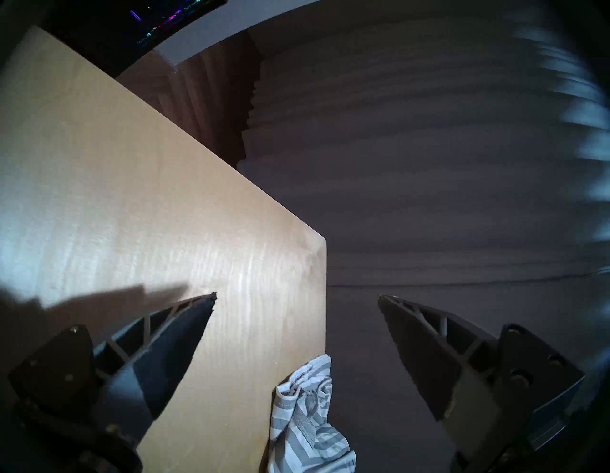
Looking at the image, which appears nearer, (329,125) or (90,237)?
(90,237)

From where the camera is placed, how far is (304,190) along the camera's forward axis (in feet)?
4.088

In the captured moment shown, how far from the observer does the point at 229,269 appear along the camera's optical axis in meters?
0.231

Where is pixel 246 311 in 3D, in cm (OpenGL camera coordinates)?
(-6.0, -8.5, -25.3)

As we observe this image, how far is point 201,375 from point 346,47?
75.44 inches

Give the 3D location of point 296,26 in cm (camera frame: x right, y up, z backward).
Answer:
(-3.4, 155.3, -150.5)

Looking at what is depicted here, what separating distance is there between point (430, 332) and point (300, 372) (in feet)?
1.151

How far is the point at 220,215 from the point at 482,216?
1081mm

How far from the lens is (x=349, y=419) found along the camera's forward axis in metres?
0.887

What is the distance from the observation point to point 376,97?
1229 mm

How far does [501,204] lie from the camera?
873 millimetres

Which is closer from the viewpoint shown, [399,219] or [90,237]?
[90,237]

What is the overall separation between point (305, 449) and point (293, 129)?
1.459 meters

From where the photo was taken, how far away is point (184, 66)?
3.587ft

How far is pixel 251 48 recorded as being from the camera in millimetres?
1695

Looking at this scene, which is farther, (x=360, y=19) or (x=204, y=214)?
(x=360, y=19)

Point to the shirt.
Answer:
(306, 426)

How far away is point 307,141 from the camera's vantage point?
1.322 meters
